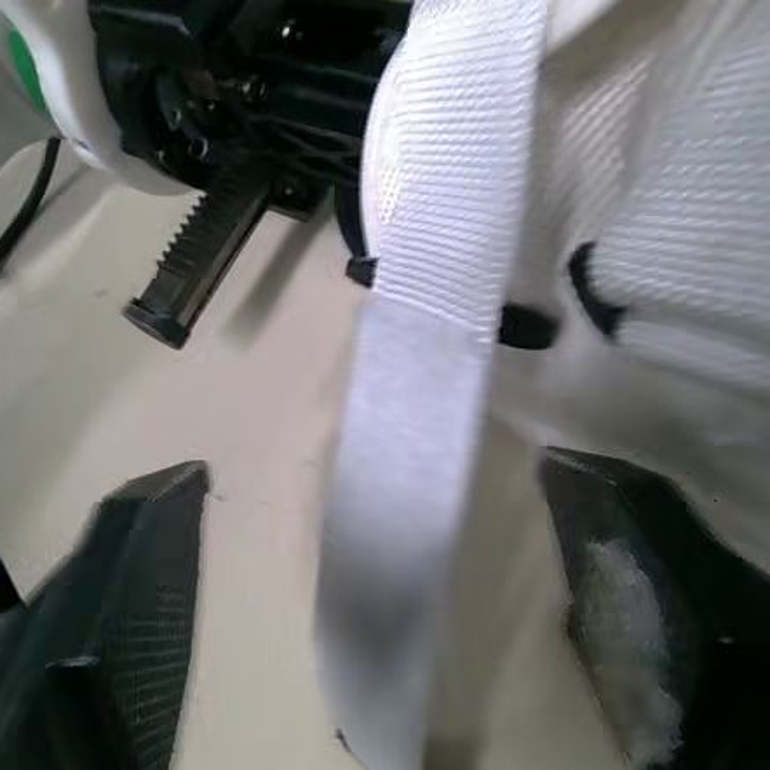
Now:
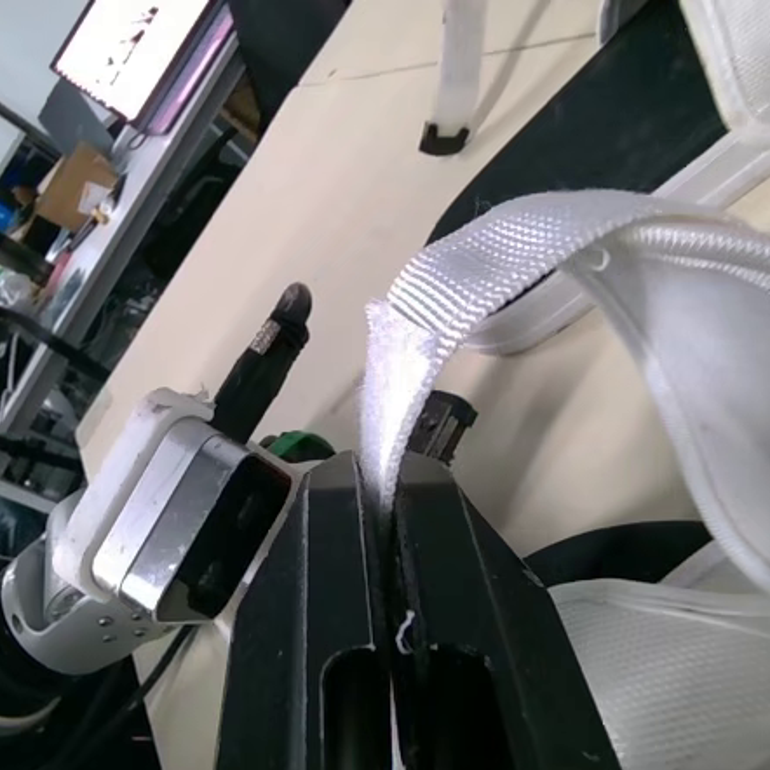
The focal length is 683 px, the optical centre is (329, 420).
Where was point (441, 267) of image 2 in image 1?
moved
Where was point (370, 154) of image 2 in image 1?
out of view
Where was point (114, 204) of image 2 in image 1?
out of view
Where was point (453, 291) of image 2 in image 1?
moved
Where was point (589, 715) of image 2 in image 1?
on the gripper
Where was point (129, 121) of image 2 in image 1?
out of view
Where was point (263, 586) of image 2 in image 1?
on the gripper
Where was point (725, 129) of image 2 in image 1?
out of view
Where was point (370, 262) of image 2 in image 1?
out of view
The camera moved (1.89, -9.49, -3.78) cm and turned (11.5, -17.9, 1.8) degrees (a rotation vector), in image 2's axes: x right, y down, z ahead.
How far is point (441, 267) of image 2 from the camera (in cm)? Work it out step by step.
In image 1: it moved, so can't triangulate
Depth ≈ 8.8 cm
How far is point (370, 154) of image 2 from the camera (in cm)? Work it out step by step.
In image 1: out of view, so can't triangulate
Depth ≈ 44.4 cm
